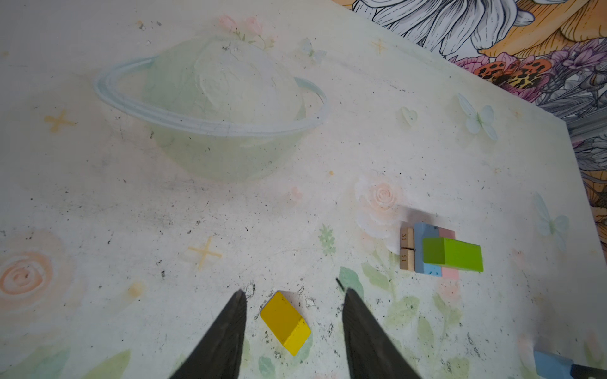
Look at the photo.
Question: To approach the light blue brick near (x=427, y=267), should a gripper at the image's centre head right or left in the picture?
Answer: Right

Question: Sweeping your eyes across from the left edge, would the green brick near (x=453, y=254) be seen after or before the midpoint?
Answer: After

Question: To extend this photo's scene beyond the green brick near (x=453, y=254), continuing away from the gripper, should I add canvas on the left or right edge?
Answer: Right

